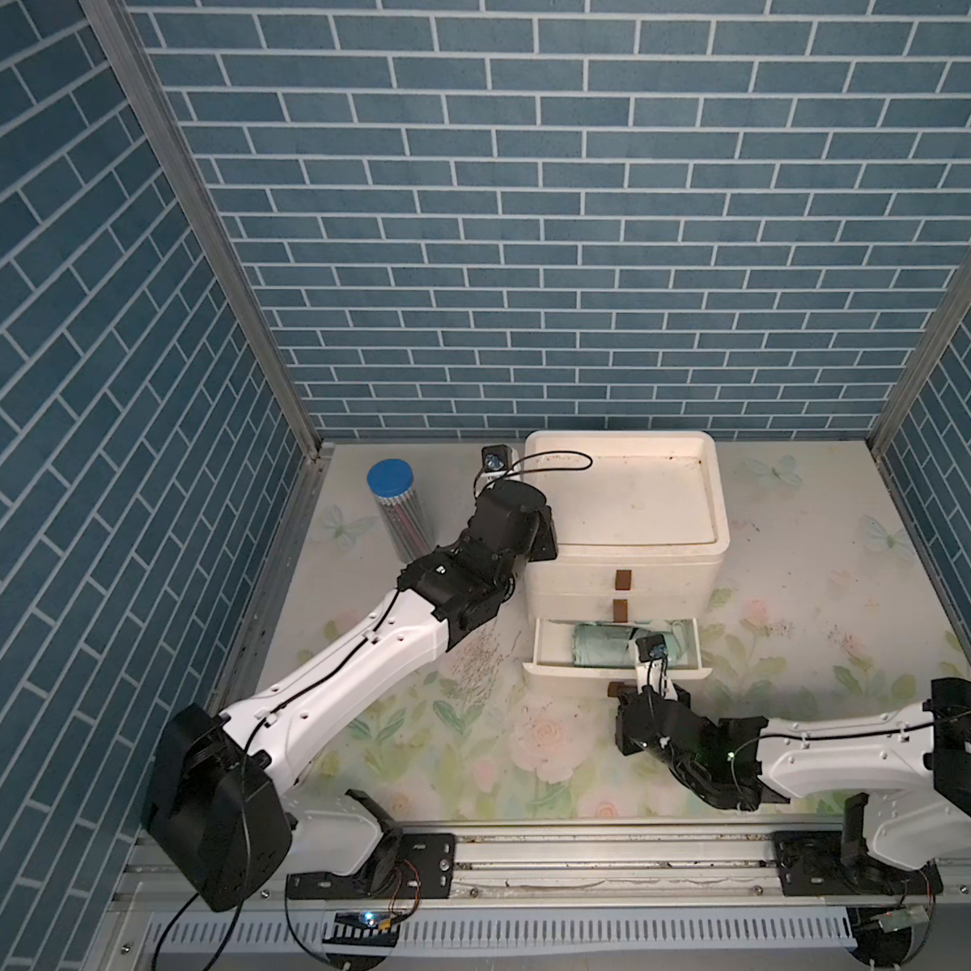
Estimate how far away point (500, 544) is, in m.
0.585
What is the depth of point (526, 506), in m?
0.585
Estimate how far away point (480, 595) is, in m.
0.559
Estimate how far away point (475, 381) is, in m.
1.159
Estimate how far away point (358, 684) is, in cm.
47.4
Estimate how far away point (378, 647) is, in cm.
49.6
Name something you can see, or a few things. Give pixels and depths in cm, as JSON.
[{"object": "white bottom drawer", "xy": [555, 646], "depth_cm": 94.2}, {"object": "white plastic drawer cabinet", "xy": [640, 515], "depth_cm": 81.4}, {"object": "blue-lid clear straw canister", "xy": [392, 479], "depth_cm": 90.3}]
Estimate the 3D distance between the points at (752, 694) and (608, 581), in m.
0.311
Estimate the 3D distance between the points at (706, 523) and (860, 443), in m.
0.633
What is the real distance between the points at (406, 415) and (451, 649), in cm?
76.6
